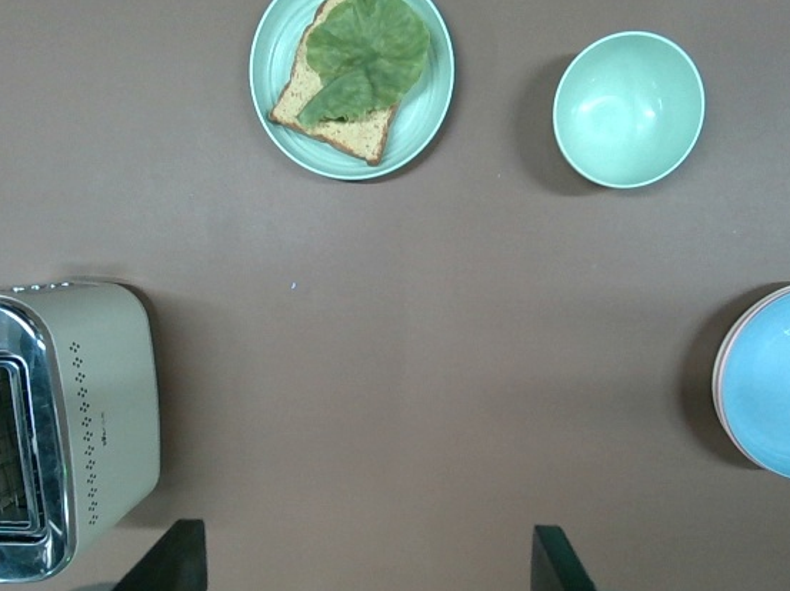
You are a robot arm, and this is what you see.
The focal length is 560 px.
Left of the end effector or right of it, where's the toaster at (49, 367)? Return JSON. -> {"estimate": "left"}
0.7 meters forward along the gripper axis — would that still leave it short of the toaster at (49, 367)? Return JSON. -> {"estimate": false}
